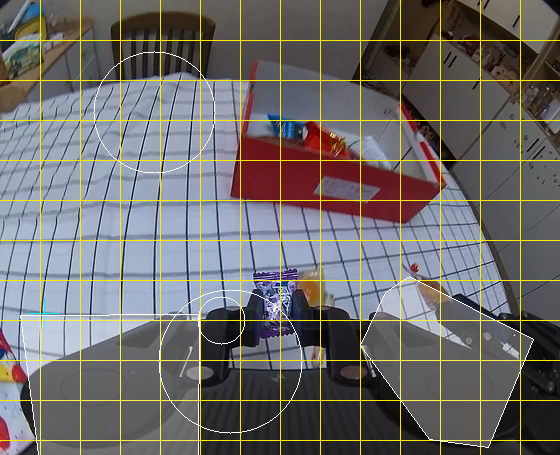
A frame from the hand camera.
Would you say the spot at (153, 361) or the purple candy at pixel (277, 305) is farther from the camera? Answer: The purple candy at pixel (277, 305).
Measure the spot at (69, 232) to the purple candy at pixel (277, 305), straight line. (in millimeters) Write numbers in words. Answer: Two hundred eighty-five millimetres.
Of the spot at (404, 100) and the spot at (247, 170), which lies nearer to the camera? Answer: The spot at (247, 170).
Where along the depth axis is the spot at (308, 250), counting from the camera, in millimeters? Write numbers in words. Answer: Three hundred twenty-four millimetres.
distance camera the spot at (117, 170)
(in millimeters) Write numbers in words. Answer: Three hundred thirteen millimetres.
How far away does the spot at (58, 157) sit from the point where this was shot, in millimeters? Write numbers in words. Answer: Two hundred ninety-nine millimetres.
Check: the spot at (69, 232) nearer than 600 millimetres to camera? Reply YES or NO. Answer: YES.
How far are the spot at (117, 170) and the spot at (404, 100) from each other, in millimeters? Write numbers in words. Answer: Two thousand seven hundred thirty-four millimetres.
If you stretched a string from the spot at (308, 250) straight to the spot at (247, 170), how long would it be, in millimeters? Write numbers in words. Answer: One hundred twenty-two millimetres.
